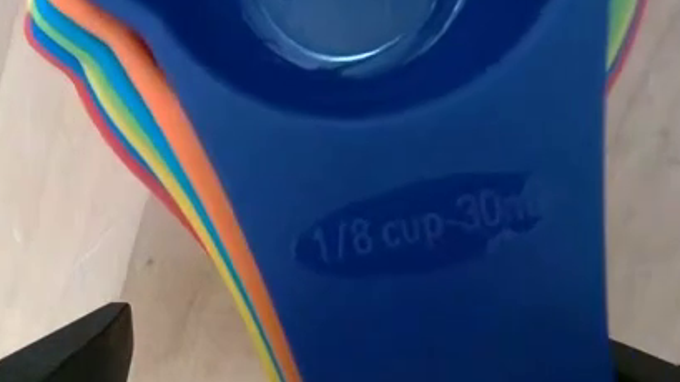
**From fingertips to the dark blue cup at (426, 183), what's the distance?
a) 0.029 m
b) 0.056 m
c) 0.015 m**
b) 0.056 m

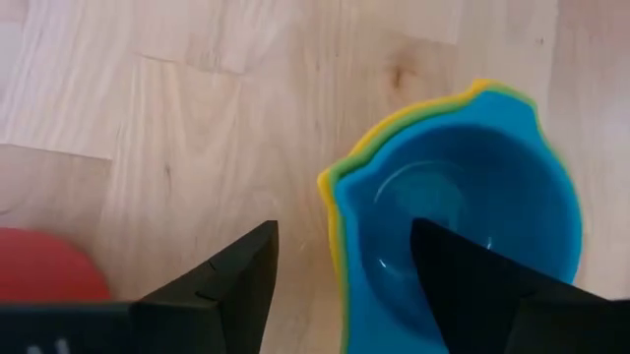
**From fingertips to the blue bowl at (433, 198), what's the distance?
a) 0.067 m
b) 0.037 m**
b) 0.037 m

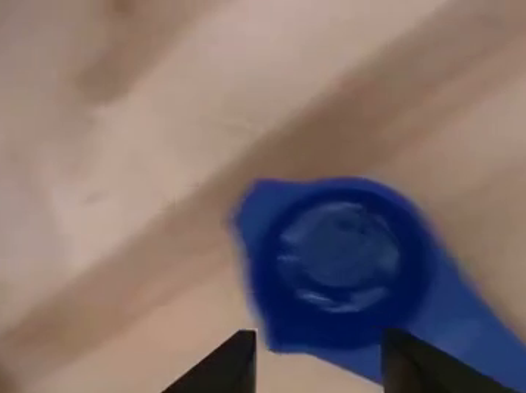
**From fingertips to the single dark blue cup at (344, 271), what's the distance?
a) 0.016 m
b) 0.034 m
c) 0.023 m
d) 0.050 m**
b) 0.034 m

